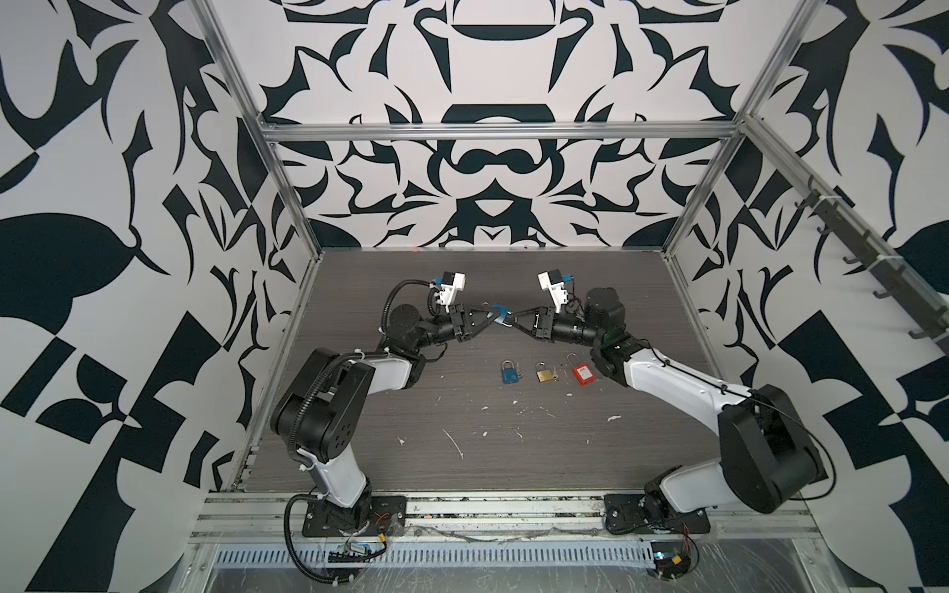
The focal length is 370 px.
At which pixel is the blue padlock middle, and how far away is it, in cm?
(510, 375), 95.0 cm
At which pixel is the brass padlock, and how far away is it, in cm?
(543, 374), 96.5 cm
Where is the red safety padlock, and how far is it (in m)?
(583, 377), 0.936 m
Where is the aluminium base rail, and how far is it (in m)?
(444, 515), 0.766 m
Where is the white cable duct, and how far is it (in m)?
(590, 552), 0.723 m
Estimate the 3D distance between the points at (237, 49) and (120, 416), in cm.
76.4
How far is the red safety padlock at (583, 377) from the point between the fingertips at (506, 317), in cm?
30.3
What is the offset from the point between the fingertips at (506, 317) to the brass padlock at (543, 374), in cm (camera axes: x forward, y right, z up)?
18.3, 11.1, -15.9
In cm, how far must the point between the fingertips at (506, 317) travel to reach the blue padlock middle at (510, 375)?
23.3
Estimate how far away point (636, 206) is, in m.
1.17
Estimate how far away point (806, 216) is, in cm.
77.4
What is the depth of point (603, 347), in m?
0.69
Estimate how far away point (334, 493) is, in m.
0.60
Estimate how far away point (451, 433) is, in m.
0.87
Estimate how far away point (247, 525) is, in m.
0.75
